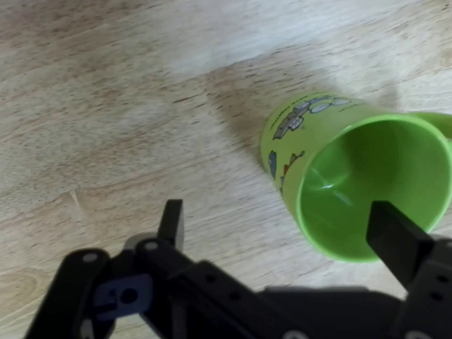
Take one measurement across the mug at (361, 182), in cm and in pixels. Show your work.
Actual span ≈ 8.4 cm
Edge pixels: (347, 260), (376, 107)
Span in pixels = sqrt((376 - 347)^2 + (260 - 107)^2) = 156 px
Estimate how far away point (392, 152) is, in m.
0.225
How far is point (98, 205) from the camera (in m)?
0.274
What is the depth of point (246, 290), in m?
0.088
